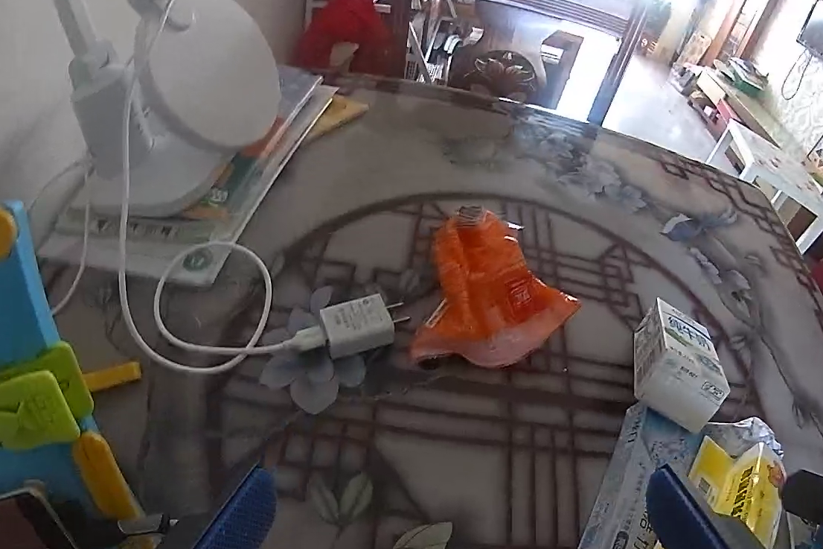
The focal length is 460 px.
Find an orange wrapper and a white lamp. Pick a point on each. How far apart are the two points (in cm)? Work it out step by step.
Orange wrapper: pixel (498, 313), depth ≈ 30.0 cm
White lamp: pixel (208, 91), depth ≈ 27.0 cm
Offset in the image plane ≈ 27.6 cm
Depth offset = 30.0 - 27.0 = 3.0 cm
Distance = sqrt(offset in the image plane^2 + depth offset^2) = sqrt(27.6^2 + 3.0^2) = 27.8 cm
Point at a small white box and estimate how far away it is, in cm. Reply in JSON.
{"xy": [679, 380], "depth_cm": 25.0}
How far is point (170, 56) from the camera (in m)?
0.23
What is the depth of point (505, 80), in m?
0.67
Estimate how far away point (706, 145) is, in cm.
268.4
